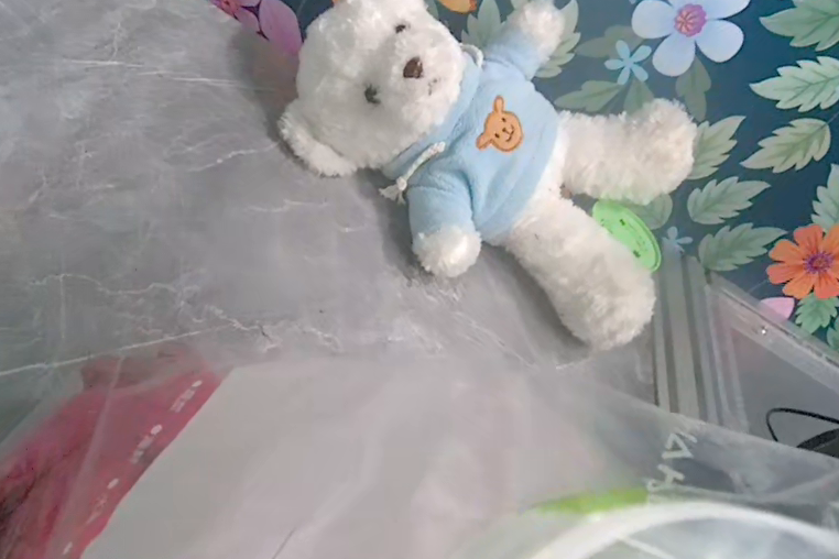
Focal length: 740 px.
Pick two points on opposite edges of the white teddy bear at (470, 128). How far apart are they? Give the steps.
Real size ≈ 27.7 cm
Endpoints: (301, 52), (632, 202)
Size in the image = √((632 − 301)² + (202 − 52)²) = 363 px
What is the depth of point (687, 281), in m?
0.698
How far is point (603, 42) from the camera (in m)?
0.625
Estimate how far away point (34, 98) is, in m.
0.446
